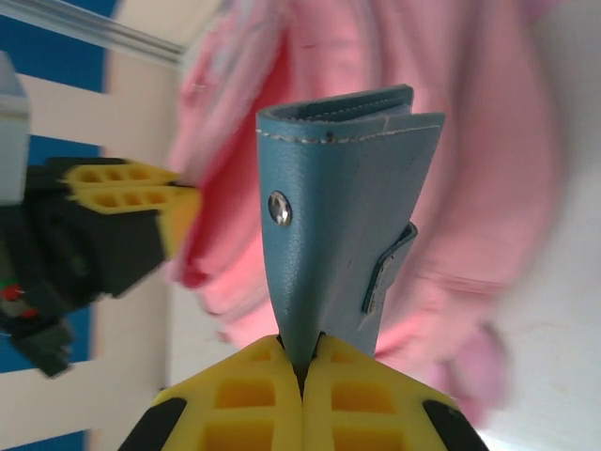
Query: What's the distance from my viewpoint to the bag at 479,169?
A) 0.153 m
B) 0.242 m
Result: B
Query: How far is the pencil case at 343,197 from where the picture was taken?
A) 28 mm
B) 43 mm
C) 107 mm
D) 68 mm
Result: D
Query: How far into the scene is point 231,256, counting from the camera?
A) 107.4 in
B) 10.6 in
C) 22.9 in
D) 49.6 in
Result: B
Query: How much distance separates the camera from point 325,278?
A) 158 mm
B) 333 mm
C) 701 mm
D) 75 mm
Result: D
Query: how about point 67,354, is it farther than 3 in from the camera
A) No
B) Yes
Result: B
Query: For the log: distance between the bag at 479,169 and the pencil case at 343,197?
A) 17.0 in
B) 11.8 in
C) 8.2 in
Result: C
